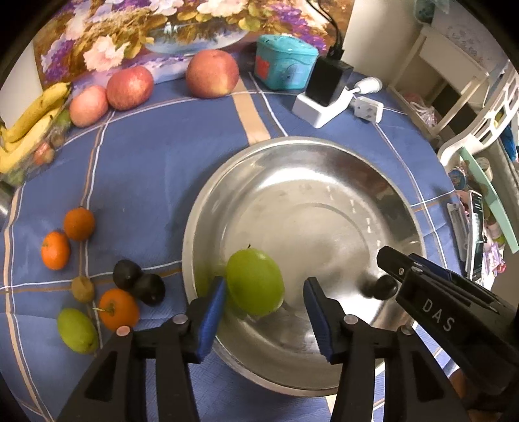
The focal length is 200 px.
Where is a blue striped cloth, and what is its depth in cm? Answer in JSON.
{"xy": [139, 167], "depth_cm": 17.9}
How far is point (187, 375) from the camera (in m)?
0.048
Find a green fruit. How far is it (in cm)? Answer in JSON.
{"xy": [255, 280], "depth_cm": 12.4}
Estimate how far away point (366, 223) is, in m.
0.198
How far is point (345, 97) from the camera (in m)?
0.247
